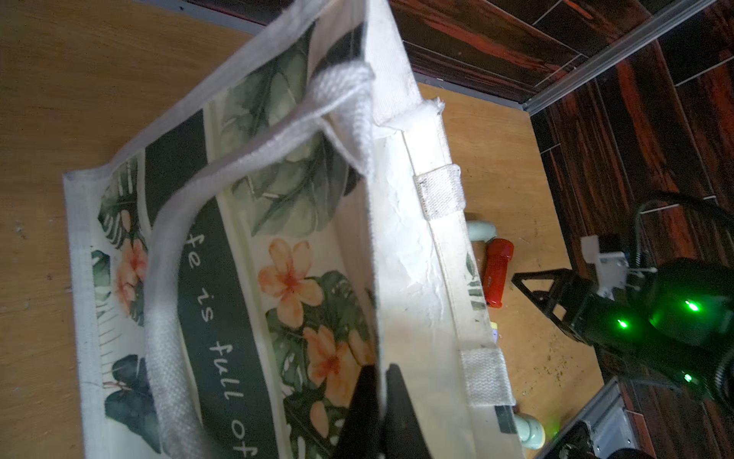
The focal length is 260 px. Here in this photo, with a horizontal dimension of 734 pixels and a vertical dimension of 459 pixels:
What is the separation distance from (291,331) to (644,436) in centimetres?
105.4

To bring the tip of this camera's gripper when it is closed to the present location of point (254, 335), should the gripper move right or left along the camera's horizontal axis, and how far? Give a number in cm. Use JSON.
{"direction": "left", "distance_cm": 6.4}

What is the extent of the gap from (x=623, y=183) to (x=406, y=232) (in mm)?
757

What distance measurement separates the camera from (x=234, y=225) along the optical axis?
5.31 inches

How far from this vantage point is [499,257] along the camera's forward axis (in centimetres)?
48.4

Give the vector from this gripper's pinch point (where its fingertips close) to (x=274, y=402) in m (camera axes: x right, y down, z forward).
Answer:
(-0.052, 0.032, 0.037)

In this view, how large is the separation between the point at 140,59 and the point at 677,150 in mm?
969

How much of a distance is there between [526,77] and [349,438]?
838 mm

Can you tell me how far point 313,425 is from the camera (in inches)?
4.59

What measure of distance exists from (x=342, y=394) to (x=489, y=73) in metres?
0.735

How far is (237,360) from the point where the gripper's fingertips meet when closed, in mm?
92

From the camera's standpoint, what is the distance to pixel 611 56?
62.5 centimetres

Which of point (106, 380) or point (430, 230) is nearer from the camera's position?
point (430, 230)

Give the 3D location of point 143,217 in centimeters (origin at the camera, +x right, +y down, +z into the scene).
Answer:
(-17.3, -1.0, 19.2)

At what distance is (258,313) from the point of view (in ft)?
0.443

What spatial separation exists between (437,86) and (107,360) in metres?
0.664

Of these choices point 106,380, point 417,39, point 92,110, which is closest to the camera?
point 106,380

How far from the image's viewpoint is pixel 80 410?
0.214 meters

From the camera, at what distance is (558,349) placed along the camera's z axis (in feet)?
1.937

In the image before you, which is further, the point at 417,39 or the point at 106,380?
the point at 417,39

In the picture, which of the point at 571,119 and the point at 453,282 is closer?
the point at 453,282

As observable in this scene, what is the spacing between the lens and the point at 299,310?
0.122 metres

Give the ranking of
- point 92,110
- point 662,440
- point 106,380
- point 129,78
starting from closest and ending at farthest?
1. point 106,380
2. point 92,110
3. point 129,78
4. point 662,440

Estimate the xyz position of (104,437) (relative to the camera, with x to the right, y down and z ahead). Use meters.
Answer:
(-0.228, 0.163, 0.216)

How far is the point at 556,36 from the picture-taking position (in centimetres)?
54.7

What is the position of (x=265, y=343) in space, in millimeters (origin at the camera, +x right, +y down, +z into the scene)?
(-57, 55, 134)

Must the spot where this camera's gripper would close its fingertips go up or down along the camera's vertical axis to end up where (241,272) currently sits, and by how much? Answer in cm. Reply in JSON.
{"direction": "up", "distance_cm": 3.0}
